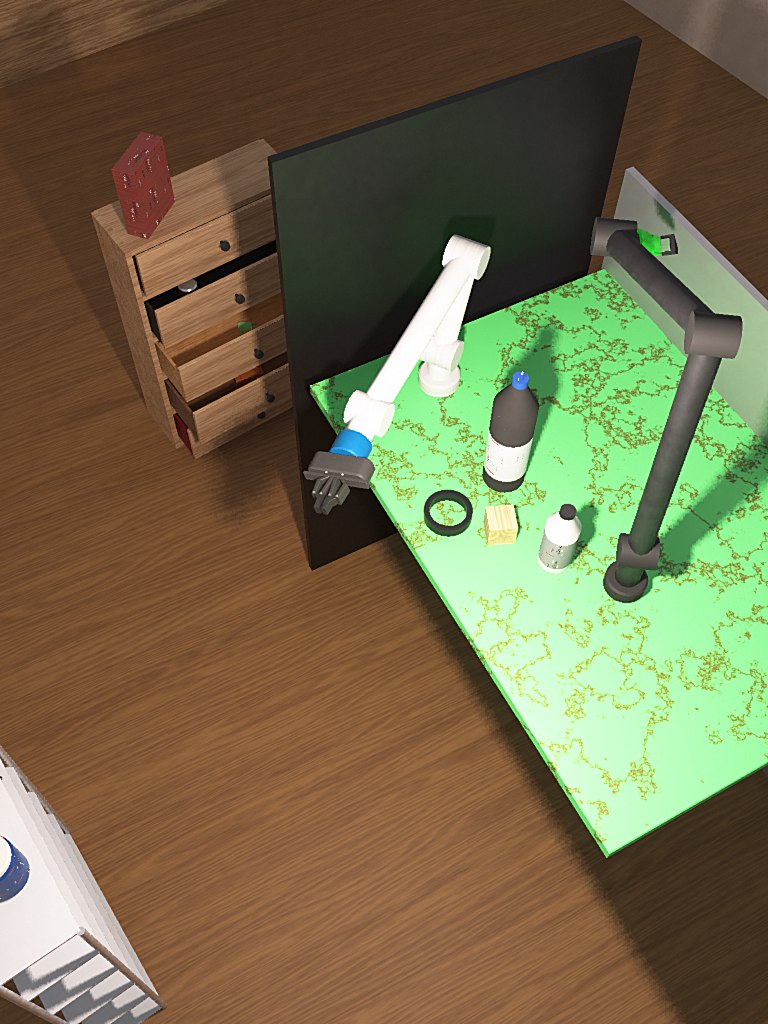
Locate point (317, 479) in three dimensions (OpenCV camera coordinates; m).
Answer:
(-0.123, -0.060, 1.928)

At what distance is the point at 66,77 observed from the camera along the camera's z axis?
14.493 feet

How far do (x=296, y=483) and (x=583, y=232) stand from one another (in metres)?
1.24

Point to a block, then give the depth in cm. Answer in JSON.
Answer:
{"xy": [500, 524], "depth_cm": 204.2}

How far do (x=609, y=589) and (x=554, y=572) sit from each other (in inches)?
4.40

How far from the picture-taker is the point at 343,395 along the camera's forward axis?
2.29 metres

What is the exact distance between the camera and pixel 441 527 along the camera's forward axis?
6.808ft

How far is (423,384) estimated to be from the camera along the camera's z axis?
2274 millimetres

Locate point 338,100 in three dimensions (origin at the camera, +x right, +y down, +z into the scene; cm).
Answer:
(-19.0, -171.6, 434.8)

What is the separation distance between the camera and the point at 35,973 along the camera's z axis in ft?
6.15

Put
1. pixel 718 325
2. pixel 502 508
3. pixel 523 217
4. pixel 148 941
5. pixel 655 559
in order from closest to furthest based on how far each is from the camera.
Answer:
pixel 718 325
pixel 655 559
pixel 502 508
pixel 523 217
pixel 148 941

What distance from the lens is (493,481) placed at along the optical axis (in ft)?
6.99

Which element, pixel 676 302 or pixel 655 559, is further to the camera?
pixel 655 559

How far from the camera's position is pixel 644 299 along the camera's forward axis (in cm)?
241.3

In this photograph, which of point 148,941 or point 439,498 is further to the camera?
point 148,941

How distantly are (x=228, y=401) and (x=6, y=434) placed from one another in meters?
0.83

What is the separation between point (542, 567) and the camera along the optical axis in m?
2.05

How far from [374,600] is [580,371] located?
40.89 inches
